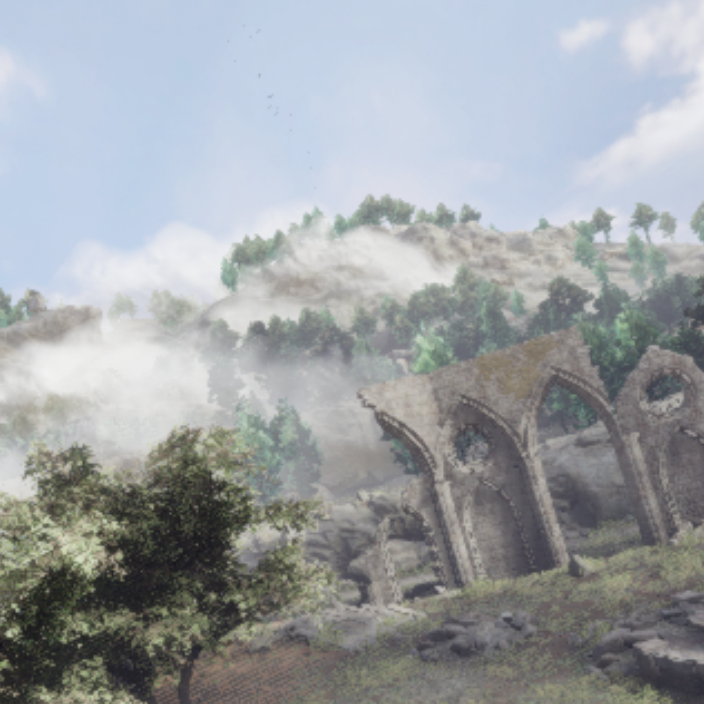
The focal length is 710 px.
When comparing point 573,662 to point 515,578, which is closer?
point 573,662

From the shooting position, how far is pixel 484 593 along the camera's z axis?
2860 cm

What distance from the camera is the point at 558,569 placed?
29.4 meters

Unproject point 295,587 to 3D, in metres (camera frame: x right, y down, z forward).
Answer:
(-1.47, 6.12, 17.48)

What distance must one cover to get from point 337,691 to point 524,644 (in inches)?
247

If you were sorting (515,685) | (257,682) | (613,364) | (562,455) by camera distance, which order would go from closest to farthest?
(515,685)
(257,682)
(562,455)
(613,364)

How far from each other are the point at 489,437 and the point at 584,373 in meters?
4.76

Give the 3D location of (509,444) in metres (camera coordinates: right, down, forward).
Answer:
(6.79, 4.38, 31.93)

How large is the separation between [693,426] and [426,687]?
54.2 ft

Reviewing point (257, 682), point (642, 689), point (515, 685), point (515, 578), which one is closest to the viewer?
point (642, 689)

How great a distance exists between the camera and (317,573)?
20.2m

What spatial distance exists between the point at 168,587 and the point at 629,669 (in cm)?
1236

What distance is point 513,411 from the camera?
1256 inches

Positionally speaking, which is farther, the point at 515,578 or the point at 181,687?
the point at 515,578

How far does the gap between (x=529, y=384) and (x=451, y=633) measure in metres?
12.3

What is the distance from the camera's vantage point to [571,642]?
21745mm

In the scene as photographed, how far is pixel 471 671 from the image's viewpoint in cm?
2138

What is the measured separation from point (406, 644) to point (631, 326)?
1589 inches

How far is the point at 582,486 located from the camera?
44.3 metres

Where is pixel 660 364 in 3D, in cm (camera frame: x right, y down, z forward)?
(1264, 89, 3128)

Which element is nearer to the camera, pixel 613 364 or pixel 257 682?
pixel 257 682

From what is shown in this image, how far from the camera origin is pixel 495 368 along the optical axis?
32.4 metres

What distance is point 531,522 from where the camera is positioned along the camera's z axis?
31.1 m
